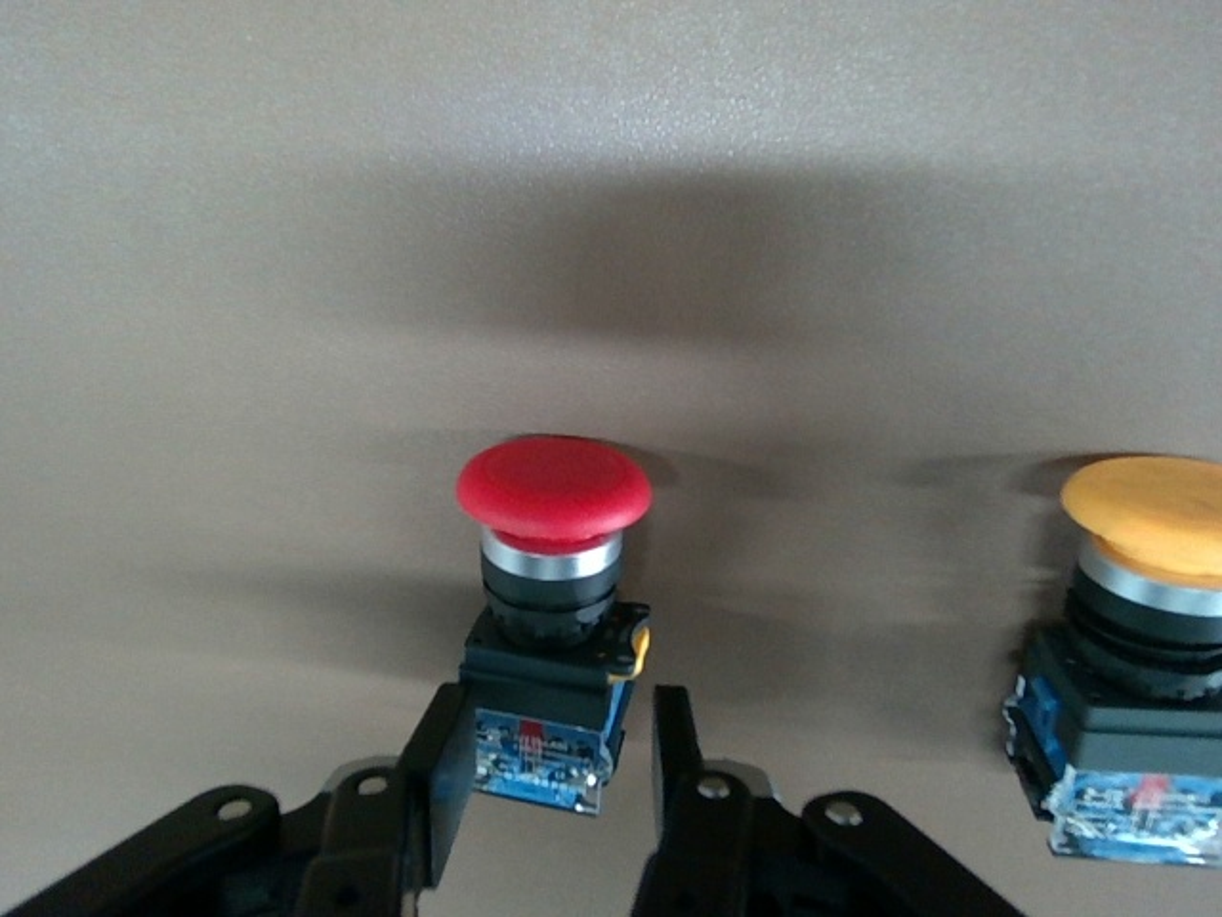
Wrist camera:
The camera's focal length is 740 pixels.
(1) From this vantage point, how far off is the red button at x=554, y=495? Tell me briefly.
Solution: Its depth is about 5.6 inches.
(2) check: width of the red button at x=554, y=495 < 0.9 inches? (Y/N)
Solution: N
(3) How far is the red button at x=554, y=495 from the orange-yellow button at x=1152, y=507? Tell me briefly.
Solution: Approximately 4.3 inches.
